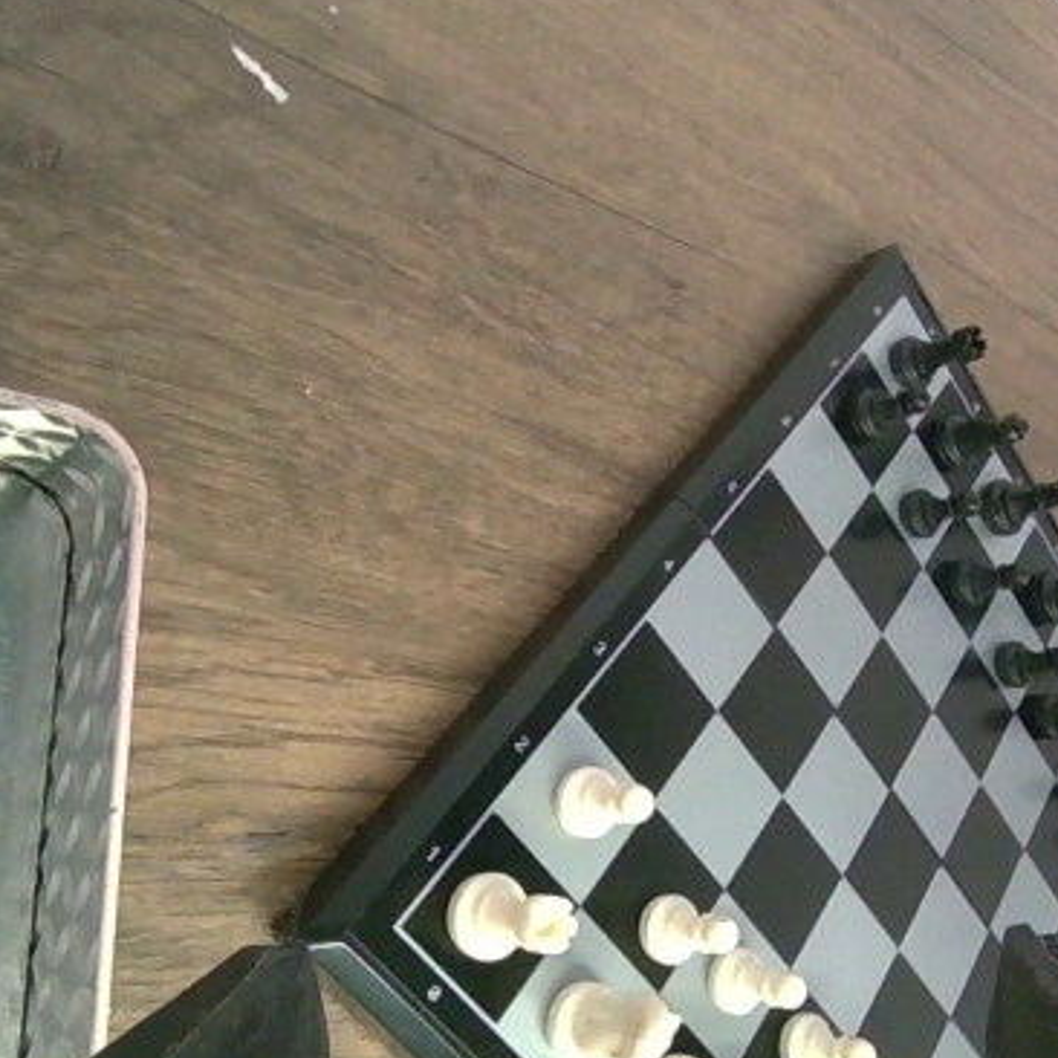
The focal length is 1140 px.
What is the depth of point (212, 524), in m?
0.231
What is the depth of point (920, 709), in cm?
34.4
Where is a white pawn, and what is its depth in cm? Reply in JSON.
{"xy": [677, 932], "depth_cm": 26.1}
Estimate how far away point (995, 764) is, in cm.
36.6
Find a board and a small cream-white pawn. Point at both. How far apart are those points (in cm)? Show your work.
Board: pixel (761, 657), depth ≈ 30.4 cm
Small cream-white pawn: pixel (498, 923), depth ≈ 23.2 cm
Gap in the image plane ≈ 7.9 cm
Depth gap = 30.4 − 23.2 = 7.2 cm
Distance = √(gap in the image plane² + depth gap²) = √(7.9² + 7.2²) = 10.7 cm
